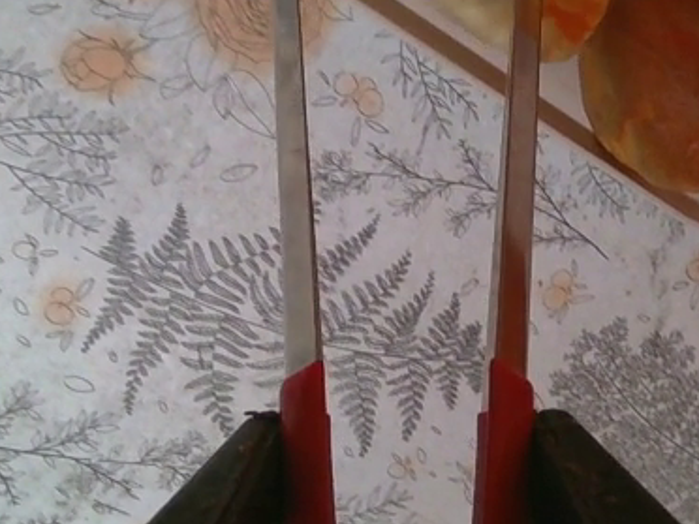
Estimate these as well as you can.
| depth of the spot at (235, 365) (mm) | 267 |
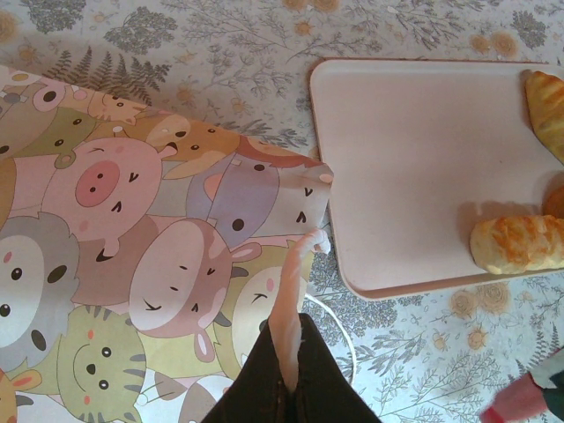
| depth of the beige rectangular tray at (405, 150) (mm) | 396 |
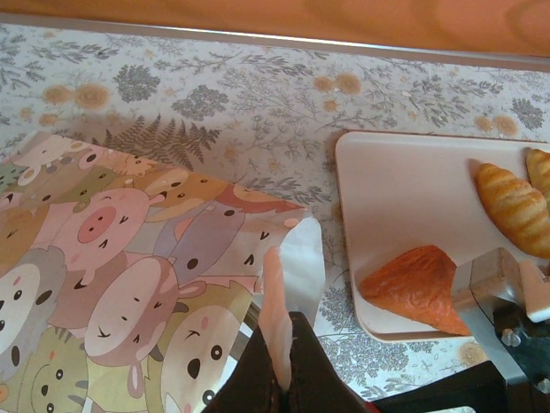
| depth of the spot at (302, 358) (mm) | 65 |
